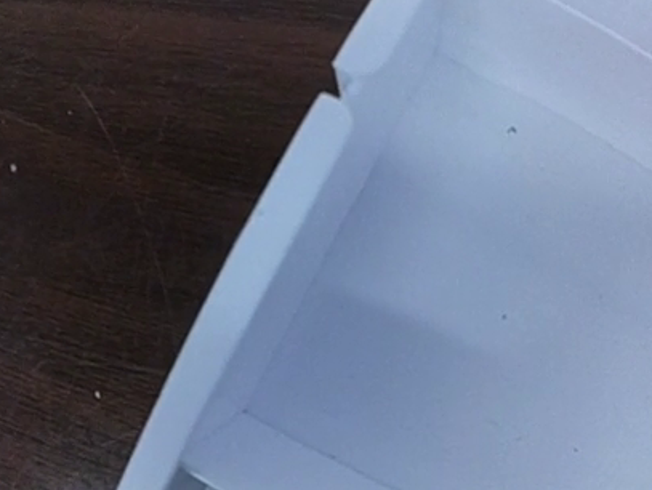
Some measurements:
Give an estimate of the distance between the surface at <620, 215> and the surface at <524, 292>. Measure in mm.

25 millimeters.

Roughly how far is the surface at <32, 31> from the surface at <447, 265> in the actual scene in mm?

111 millimeters.

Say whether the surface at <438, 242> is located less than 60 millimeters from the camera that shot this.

No.

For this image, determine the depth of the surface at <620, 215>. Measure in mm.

92 millimeters.

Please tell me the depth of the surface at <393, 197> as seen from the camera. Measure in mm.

98 millimeters.

